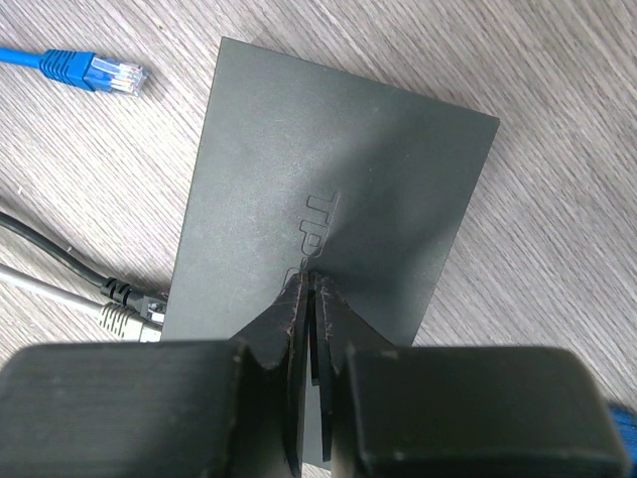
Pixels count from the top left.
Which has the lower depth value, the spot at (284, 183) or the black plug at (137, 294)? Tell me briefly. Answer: Closer: the spot at (284, 183)
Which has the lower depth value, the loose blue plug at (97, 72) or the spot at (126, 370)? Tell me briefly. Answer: Closer: the spot at (126, 370)
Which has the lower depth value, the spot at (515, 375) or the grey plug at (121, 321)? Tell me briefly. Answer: Closer: the spot at (515, 375)
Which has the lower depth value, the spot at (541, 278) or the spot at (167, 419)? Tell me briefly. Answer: Closer: the spot at (167, 419)
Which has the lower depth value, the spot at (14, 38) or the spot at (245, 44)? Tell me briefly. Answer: Closer: the spot at (245, 44)
